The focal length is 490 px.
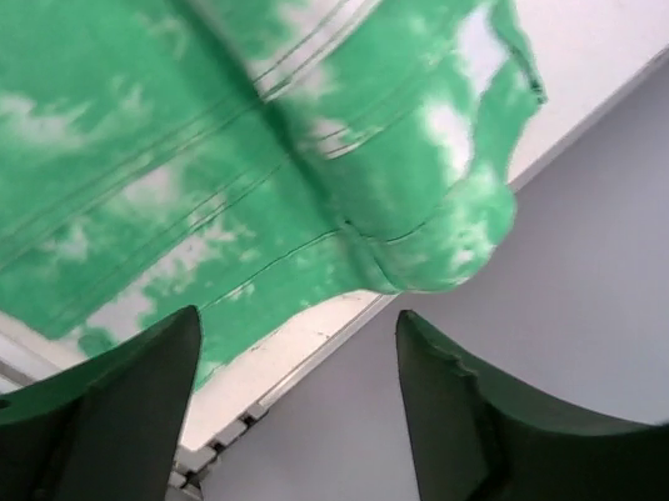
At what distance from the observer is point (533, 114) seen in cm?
27.8

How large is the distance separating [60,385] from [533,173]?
0.317 meters

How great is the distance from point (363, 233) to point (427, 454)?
0.139m

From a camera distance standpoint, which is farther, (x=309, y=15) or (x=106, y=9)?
(x=106, y=9)

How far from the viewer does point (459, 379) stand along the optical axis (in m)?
0.091

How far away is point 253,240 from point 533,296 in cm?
17.6

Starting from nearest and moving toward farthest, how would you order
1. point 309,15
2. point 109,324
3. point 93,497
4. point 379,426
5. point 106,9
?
1. point 93,497
2. point 309,15
3. point 106,9
4. point 109,324
5. point 379,426

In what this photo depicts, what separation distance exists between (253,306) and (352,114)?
0.132m

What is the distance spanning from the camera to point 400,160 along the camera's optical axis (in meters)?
0.202

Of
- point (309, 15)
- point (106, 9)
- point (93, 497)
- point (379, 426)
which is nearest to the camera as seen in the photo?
point (93, 497)

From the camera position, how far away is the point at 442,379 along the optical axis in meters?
0.098

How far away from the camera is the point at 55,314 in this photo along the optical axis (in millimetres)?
242

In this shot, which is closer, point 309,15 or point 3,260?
point 309,15

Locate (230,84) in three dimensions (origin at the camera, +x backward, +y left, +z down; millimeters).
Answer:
(-230, 49, -78)

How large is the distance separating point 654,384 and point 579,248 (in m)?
0.096

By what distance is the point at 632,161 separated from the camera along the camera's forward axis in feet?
1.076

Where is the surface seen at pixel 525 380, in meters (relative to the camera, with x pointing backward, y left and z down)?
(-0.275, -0.107, 0.073)

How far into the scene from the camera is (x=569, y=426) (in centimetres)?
6.4

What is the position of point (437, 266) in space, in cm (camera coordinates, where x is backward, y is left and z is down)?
(-22.6, -4.7, 0.8)

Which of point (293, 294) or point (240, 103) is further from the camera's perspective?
point (293, 294)

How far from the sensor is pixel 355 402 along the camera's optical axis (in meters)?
0.327

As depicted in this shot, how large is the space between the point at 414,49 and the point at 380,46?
0.73 inches

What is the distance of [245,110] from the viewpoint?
237mm
